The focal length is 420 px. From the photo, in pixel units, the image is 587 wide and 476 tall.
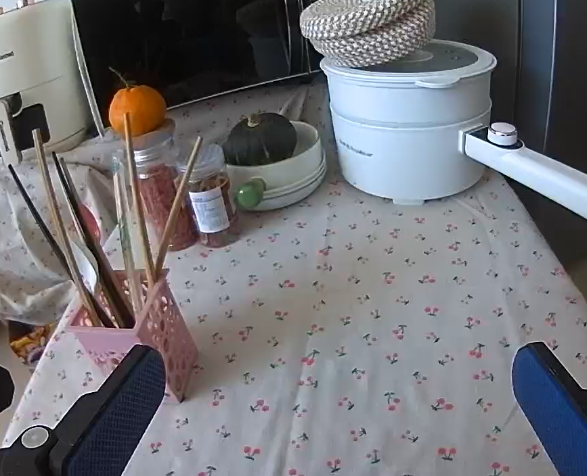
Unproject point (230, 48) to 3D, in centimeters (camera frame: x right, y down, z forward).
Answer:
(-11.0, -31.2, 63.6)

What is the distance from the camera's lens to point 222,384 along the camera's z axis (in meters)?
0.36

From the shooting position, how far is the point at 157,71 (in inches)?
24.14

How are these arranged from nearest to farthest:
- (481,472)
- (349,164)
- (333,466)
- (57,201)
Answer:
(481,472) → (333,466) → (349,164) → (57,201)

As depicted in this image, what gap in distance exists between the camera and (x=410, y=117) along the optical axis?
451 millimetres

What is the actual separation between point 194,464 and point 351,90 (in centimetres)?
42.6

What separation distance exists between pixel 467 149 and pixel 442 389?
28.9cm

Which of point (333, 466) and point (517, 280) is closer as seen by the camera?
point (333, 466)

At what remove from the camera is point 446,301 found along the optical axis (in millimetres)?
393

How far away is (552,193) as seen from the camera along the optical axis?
0.37 metres

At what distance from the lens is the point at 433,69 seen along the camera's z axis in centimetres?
44.7

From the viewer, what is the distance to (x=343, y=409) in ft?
1.04

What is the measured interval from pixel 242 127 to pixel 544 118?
0.44 meters

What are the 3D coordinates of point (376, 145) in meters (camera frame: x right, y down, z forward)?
(0.100, -0.113, 0.493)

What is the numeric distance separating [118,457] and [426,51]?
557mm

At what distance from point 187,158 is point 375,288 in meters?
0.26

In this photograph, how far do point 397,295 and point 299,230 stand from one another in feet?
0.54

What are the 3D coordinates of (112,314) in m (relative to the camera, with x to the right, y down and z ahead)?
(-0.161, 0.067, 0.342)

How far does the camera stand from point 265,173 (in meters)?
0.52

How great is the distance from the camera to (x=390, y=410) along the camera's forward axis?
30.8 cm

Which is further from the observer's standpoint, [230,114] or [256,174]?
[230,114]

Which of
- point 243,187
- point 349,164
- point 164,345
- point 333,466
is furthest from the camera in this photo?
point 349,164
